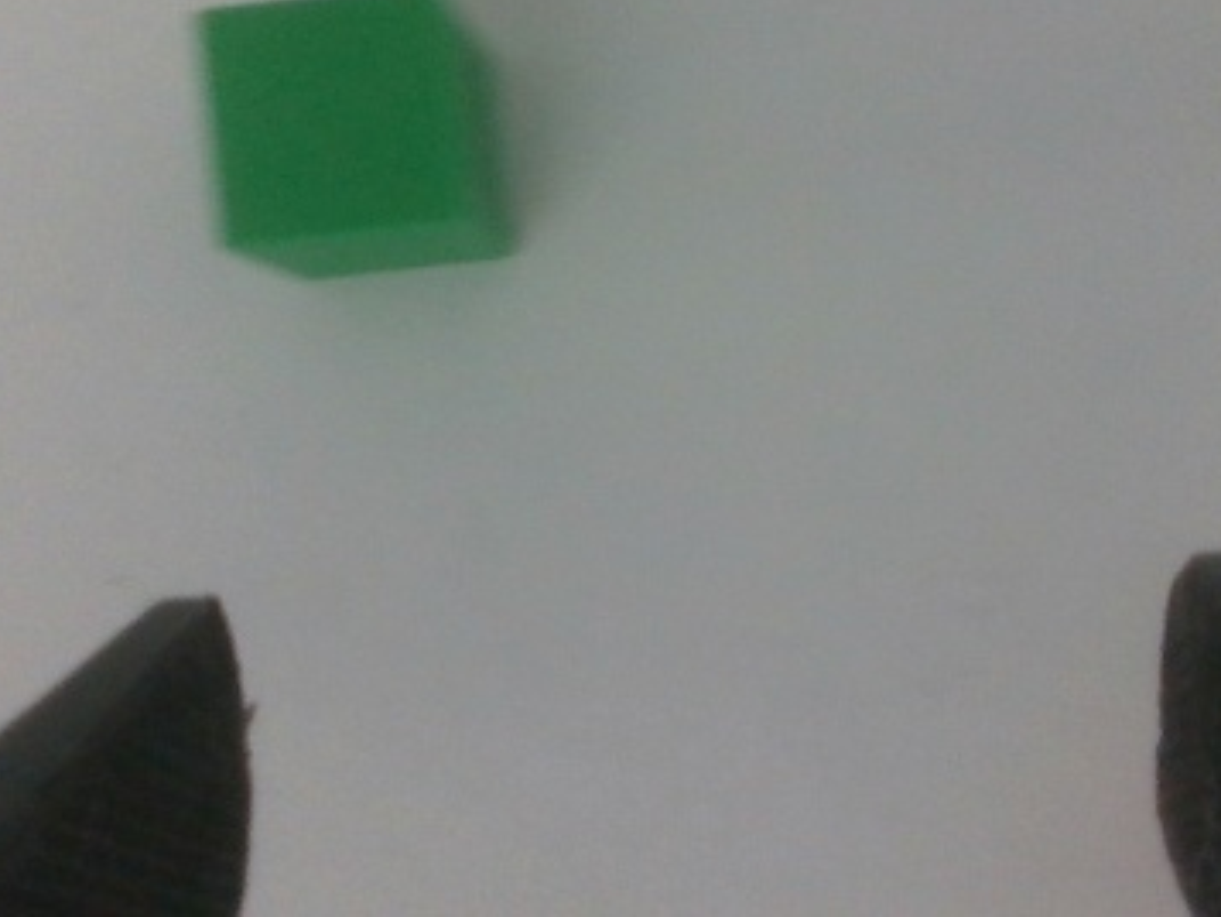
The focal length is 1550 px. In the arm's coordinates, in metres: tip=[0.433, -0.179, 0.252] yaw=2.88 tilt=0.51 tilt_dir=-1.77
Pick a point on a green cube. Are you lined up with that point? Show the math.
Green cube: at (347, 73)
Spot straight below the gripper: (727, 596)
Error right in the picture: about -0.064 m
Error up in the picture: about 0.097 m
Picture right, in the arm's axes = (cos(yaw), sin(yaw)) = (cos(2.88), sin(2.88)) = (-0.966, 0.259)
Picture up, in the arm's axes = (-sin(yaw), cos(yaw)) = (-0.259, -0.966)
Move = error right * picture right + error up * picture up = -0.064 * (-0.966, 0.259) + 0.097 * (-0.259, -0.966) = (0.037, -0.110) m
Goal = tip + move = (0.433, -0.179) + (0.037, -0.110) = (0.470, -0.289) m
Length of the move = sqrt(0.037^2 + (-0.110)^2) = 0.116 m
Lined up (within 0.02 m)? 0.116 >= 0.02, so no
